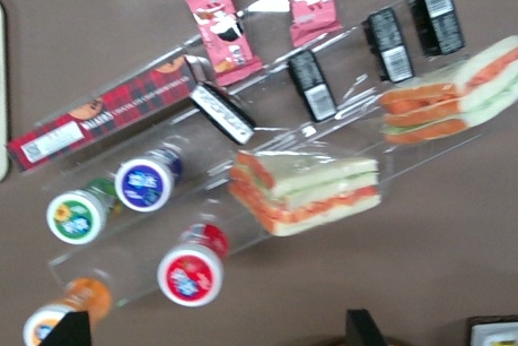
Question: left or right to line up w/ the sandwich at [439, 104]?
Answer: Right.

Question: Question for the scene: gripper goes 10 centimetres ahead in its facing direction — is the sandwich at [439, 104] still beyond it?
Answer: Yes.

Question: In the gripper's frame of reference, is the sandwich at [439, 104] up or down from the jaws' axis, and how much, in centimetres?
Answer: 7.6 centimetres up.

